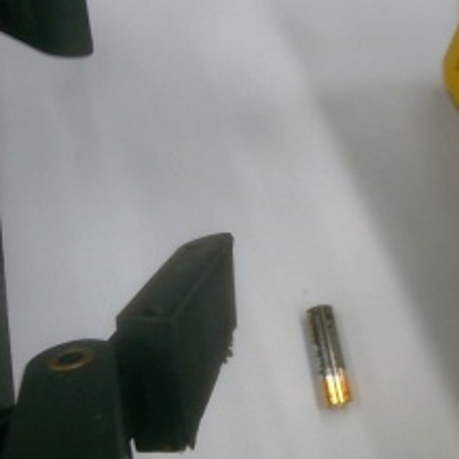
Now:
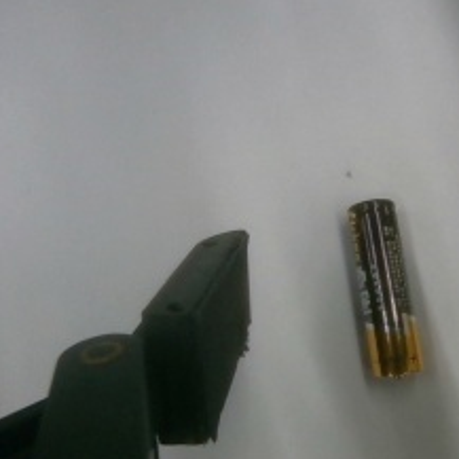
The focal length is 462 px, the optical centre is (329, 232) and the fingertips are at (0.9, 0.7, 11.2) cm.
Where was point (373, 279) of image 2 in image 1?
[322, 350]
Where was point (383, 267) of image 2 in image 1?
[327, 343]
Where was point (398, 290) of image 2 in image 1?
[336, 355]
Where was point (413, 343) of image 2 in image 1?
[347, 385]
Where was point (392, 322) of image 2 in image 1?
[333, 373]
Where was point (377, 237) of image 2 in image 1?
[323, 326]
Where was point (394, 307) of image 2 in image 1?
[334, 365]
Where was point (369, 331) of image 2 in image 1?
[320, 380]
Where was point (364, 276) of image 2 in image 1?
[317, 348]
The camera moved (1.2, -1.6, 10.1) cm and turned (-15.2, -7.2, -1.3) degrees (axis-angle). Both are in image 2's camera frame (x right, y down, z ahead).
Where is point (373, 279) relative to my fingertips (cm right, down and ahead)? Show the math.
Same point in image 1: (322, 350)
Lens distortion: small
Corrected for the turn = (322, 350) rotated by (15.2, 7.2, 1.3) degrees = (379, 226)
Parallax in y = 226 − 279 = -53 px
Pixels from centre = 226 − 232 = -6 px
Depth = (focal length × move down − pixels from centre × move ahead) / parallax = (462 × (-1.6) − (-6) × 10.1) / (-53) = (-739.2 − (-60.6)) / (-53) = -678.6 / (-53) = 12.8 cm
Right of the camera = (x − centre x) × depth / focal length = (373 − 329) × 12.8 / 462 = 1.2 cm
Down from the camera = (y − centre y) × depth / focal length = (279 − 232) × 12.8 / 462 = 1.3 cm
From the fingertips = (right, down, depth) − fingertips = (1.2, 1.3, 12.8) − (0.9, 0.7, 11.2) = (0.3, 0.6, 1.6) cm
Between the fingers? maybe
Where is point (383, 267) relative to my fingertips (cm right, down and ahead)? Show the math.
Same point in image 1: (327, 343)
Lens distortion: small
Corrected for the turn = (327, 343) rotated by (15.2, 7.2, 1.3) degrees = (384, 219)
Parallax in y = 219 − 267 = -48 px
Pixels from centre = 219 − 232 = -13 px
Depth = (focal length × move down − pixels from centre × move ahead) / parallax = (462 × (-1.6) − (-13) × 10.1) / (-48) = (-739.2 − (-131.3)) / (-48) = -607.9 / (-48) = 12.7 cm
Right of the camera = (x − centre x) × depth / focal length = (383 − 329) × 12.7 / 462 = 1.5 cm
Down from the camera = (y − centre y) × depth / focal length = (267 − 232) × 12.7 / 462 = 1.0 cm
From the fingertips = (right, down, depth) − fingertips = (1.5, 1.0, 12.7) − (0.9, 0.7, 11.2) = (0.6, 0.3, 1.5) cm
Between the fingers? maybe
